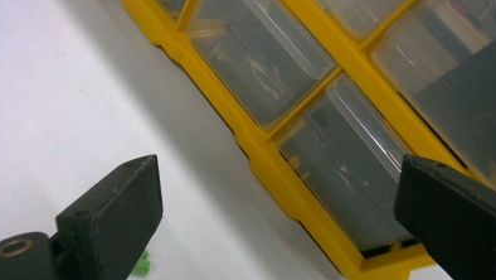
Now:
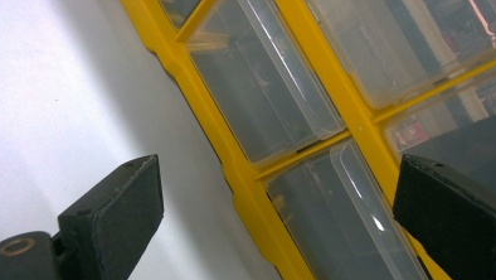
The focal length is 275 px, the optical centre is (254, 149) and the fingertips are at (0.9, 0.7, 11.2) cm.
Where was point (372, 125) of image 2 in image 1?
[358, 53]
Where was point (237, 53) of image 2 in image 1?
[235, 37]
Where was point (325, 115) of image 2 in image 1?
[314, 55]
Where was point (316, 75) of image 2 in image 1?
[300, 22]
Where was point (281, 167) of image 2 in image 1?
[287, 120]
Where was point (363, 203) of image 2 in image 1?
[371, 138]
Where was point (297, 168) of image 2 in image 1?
[302, 119]
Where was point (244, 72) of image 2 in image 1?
[245, 53]
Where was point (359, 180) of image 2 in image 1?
[359, 111]
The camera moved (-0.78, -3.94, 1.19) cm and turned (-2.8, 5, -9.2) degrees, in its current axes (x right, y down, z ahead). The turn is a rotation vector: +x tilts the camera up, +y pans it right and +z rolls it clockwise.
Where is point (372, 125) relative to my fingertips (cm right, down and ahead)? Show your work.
Same point in image 1: (358, 53)
Lens distortion: small
With the camera's turn undone = (358, 53) rotated by (2.8, -5, 9.2) degrees = (348, 57)
Parallax in y = 57 - 125 = -68 px
Pixels from centre = 57 - 149 = -92 px
Depth = (focal length × move down - pixels from centre × move ahead) / parallax = (275 × (-3.94) - (-92) × 1.19) / (-68) = (-1083.5 - (-109.48)) / (-68) = -974.02 / (-68) = 14.3 cm
Right of the camera = (x - centre x) × depth / focal length = (372 - 254) × 14.3 / 275 = 6.1 cm
Down from the camera = (y - centre y) × depth / focal length = (125 - 149) × 14.3 / 275 = -1.2 cm
From the fingertips = (right, down, depth) - fingertips = (6.1, -1.2, 14.3) - (0.9, 0.7, 11.2) = (5.2, -1.9, 3.1) cm
Between the fingers? no
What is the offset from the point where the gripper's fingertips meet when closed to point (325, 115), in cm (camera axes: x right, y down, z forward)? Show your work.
Same point in image 1: (314, 55)
Lens distortion: small
With the camera's turn undone = (314, 55) rotated by (2.8, -5, 9.2) degrees = (305, 51)
Parallax in y = 51 - 115 = -64 px
Pixels from centre = 51 - 149 = -98 px
Depth = (focal length × move down - pixels from centre × move ahead) / parallax = (275 × (-3.94) - (-98) × 1.19) / (-64) = (-1083.5 - (-116.62)) / (-64) = -966.88 / (-64) = 15.1 cm
Right of the camera = (x - centre x) × depth / focal length = (325 - 254) × 15.1 / 275 = 3.9 cm
Down from the camera = (y - centre y) × depth / focal length = (115 - 149) × 15.1 / 275 = -1.9 cm
From the fingertips = (right, down, depth) - fingertips = (3.9, -1.9, 15.1) - (0.9, 0.7, 11.2) = (3.0, -2.6, 3.9) cm
Between the fingers? no
